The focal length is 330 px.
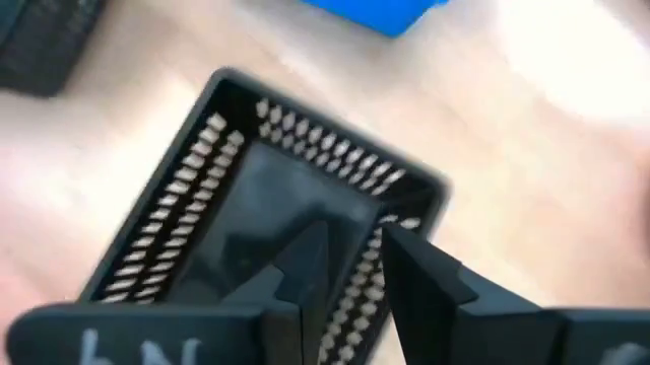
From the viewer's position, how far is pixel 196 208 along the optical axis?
16.9cm

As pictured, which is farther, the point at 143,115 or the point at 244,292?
the point at 143,115

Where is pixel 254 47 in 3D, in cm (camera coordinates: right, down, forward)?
(-4.2, -8.2, 19.6)

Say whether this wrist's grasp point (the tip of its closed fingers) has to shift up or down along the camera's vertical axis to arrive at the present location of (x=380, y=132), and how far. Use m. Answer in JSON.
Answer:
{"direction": "up", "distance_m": 0.049}

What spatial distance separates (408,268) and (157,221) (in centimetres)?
11.6

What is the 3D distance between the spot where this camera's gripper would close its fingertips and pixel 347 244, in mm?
77

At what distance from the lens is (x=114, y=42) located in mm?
192

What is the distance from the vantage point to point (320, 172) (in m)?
0.187

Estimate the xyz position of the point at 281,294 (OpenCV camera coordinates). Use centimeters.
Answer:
(-0.8, 2.1, 6.1)

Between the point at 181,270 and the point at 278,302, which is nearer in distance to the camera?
the point at 278,302

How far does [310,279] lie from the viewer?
0.234 feet

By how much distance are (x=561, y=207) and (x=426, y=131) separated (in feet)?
0.304

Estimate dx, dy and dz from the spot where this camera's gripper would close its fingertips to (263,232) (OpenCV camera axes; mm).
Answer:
(-44, 9, 74)

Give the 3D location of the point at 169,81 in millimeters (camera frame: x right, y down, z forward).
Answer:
(-91, -60, 192)

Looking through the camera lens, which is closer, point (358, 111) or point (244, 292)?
point (244, 292)

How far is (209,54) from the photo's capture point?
19.5 cm

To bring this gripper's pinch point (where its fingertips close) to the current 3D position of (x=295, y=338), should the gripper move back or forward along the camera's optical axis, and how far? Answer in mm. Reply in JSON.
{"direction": "back", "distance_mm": 51}

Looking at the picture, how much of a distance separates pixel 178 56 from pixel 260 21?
0.175 ft

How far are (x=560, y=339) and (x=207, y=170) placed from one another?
155 millimetres

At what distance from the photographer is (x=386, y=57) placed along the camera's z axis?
200mm

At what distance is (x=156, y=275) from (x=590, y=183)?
0.824 feet

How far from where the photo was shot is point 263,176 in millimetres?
187

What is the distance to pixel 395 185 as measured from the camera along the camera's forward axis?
6.42 inches

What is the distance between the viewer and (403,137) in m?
0.195

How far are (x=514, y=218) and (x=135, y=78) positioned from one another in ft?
0.778
